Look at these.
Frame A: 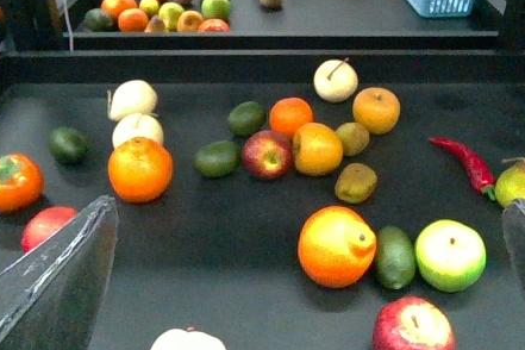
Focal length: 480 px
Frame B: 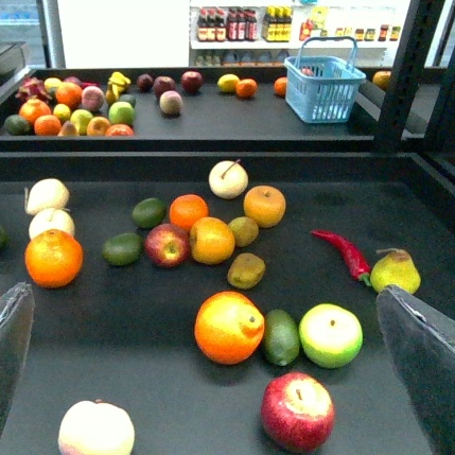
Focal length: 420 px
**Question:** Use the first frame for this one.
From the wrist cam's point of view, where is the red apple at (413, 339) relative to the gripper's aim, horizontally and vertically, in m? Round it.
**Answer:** 0.14 right / 0.36 down

